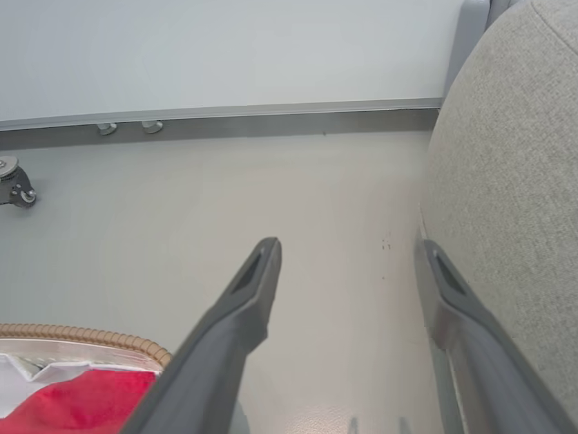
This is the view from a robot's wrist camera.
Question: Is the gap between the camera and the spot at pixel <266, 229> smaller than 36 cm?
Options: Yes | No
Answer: No

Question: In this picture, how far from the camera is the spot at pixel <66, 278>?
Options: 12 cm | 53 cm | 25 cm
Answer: 53 cm

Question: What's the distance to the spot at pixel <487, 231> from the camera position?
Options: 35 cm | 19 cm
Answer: 19 cm

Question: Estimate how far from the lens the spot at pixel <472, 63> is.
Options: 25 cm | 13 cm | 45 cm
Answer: 25 cm

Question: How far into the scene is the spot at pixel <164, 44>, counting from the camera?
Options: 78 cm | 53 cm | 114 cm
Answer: 53 cm

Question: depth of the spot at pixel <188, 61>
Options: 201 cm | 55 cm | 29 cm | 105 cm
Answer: 55 cm

